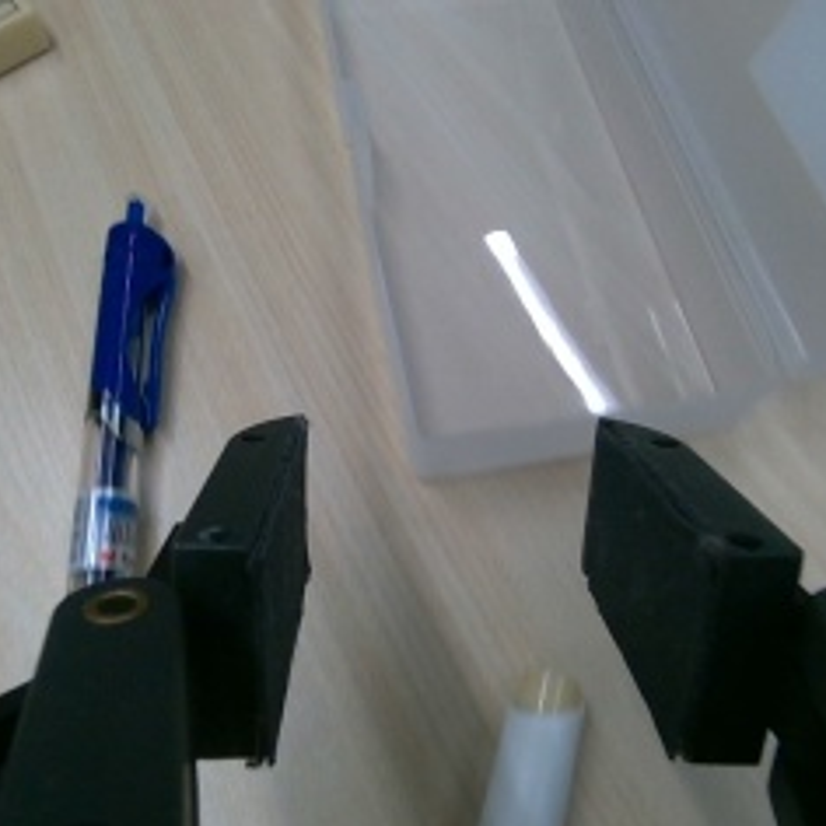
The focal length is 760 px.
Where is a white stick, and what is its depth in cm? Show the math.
Location: (533, 775)
Endpoints: (499, 750), (574, 768)
Size in the image = sqrt((574 - 499)^2 + (768 - 750)^2) = 77 px
True size: about 1.2 cm
Distance from the camera = focal length * true size / size in the image = 760 * 1.2 / 77 = 11.8 cm
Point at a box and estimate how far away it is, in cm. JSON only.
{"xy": [544, 264], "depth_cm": 17.9}
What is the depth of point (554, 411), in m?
0.162
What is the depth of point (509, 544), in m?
0.150
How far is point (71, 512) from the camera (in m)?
0.154
